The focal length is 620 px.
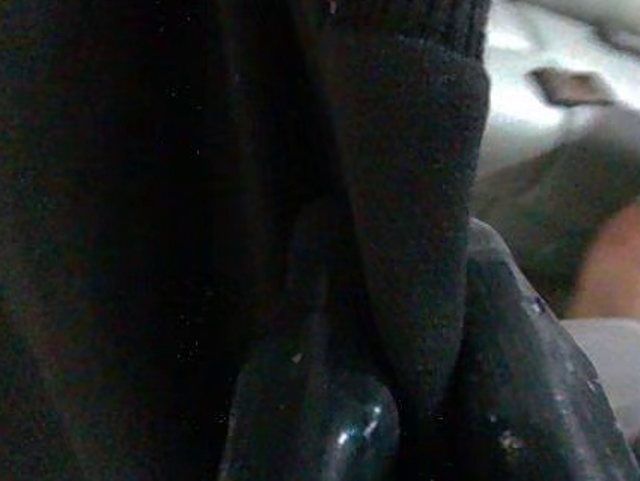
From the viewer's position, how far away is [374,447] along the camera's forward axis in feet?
0.19

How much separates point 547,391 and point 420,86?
0.101 ft

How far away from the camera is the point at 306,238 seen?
2.79 inches

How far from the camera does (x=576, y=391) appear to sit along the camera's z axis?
0.06m

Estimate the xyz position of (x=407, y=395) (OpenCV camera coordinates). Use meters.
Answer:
(0.009, 0.015, 0.060)

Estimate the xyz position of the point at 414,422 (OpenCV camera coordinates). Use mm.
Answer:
(9, 18, 61)

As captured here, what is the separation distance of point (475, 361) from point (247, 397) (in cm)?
2.3

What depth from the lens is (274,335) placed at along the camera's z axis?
0.208ft

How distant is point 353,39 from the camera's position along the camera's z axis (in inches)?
2.14

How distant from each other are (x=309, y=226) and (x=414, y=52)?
1.03 inches

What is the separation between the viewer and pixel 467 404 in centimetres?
5.9

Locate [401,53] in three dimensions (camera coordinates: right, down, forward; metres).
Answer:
(0.007, -0.017, 0.054)

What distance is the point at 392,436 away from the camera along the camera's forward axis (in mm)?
59

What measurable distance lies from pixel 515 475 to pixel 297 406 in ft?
0.07

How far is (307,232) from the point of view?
7.2 cm

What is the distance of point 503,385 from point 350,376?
1.5 centimetres

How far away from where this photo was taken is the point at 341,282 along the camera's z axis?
0.06 metres
